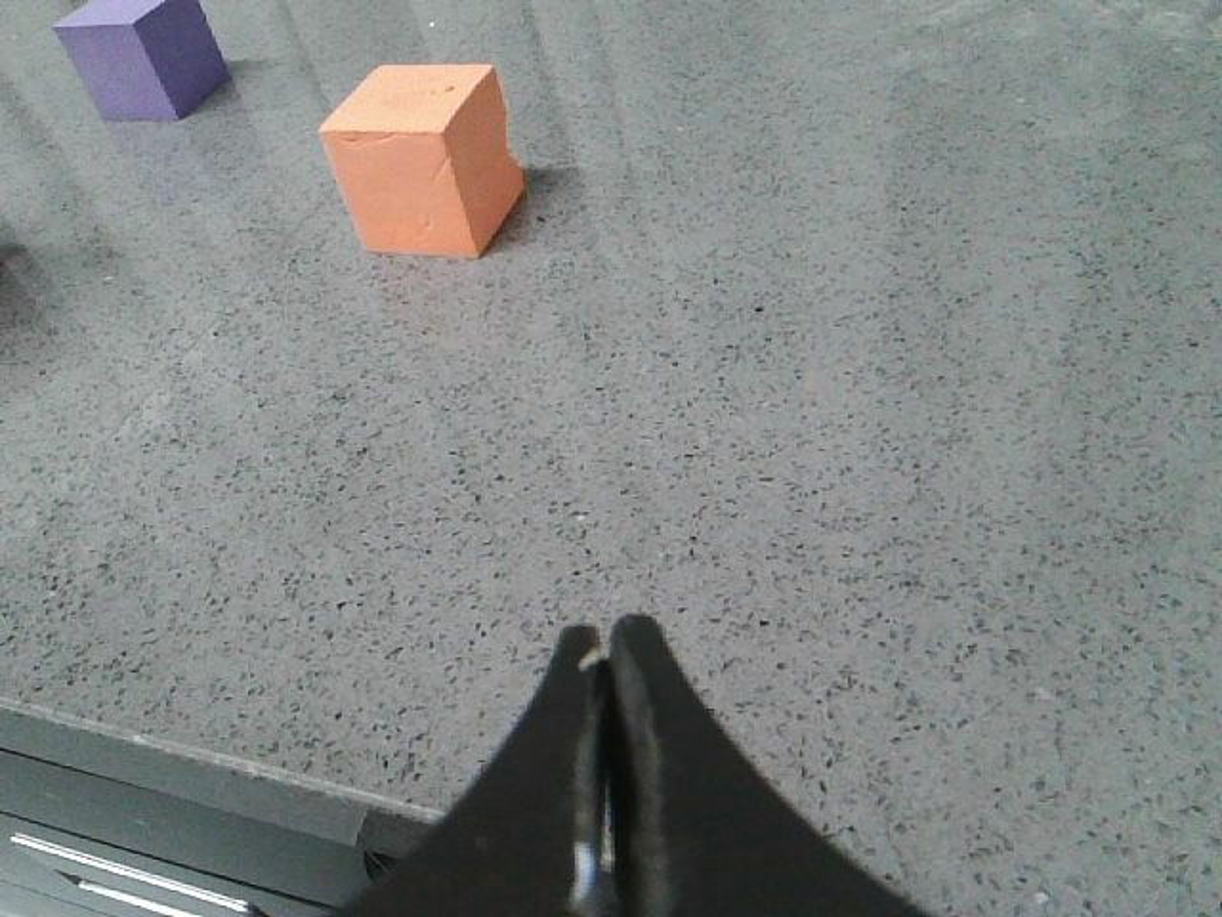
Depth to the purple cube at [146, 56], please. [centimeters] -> 55.9 centimeters.
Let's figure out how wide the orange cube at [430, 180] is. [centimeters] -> 7.7 centimeters.
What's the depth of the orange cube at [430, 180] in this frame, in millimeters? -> 404 millimeters.
